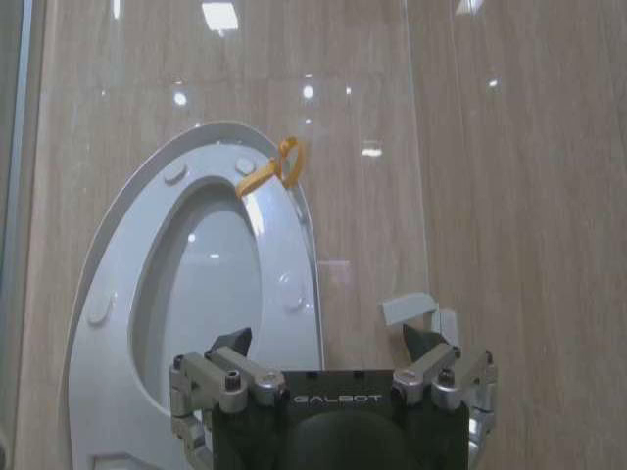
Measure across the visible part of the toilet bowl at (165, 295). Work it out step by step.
True size ≈ 37.6 cm
Endpoints: (76, 297), (316, 294)
Size in pixels = sqrt((316 - 76)^2 + (297 - 294)^2) = 240 px
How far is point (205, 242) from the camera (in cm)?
58.0
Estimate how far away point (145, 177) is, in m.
0.593
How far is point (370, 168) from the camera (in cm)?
86.2
